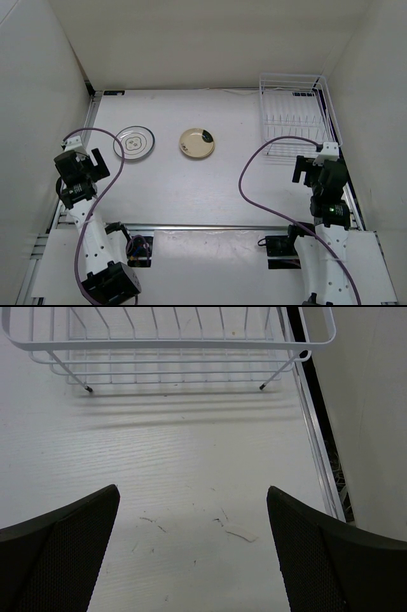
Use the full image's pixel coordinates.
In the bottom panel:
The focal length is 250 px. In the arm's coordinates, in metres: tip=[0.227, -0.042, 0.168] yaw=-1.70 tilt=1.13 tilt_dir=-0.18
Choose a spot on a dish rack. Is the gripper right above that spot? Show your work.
Dish rack: pixel (172, 345)
Where the gripper would land: (183, 507)
Error right in the image ≈ -0.019 m
Error up in the image ≈ 0.136 m
Image right, in the arm's axes = (cos(yaw), sin(yaw)) = (cos(-1.70), sin(-1.70)) = (-0.129, -0.992)
Image up, in the arm's axes = (-sin(yaw), cos(yaw)) = (0.992, -0.129)
Move = error right × image right + error up × image up = -0.019 × (-0.129, -0.992) + 0.136 × (0.992, -0.129) = (0.137, 0.001) m
Goal = tip + move = (0.227, -0.042) + (0.137, 0.001) = (0.364, -0.041) m
Distance to move = √(0.137² + 0.001²) = 0.137 m
Lined up (within 0.02 m)? 0.137 ≥ 0.02, so no
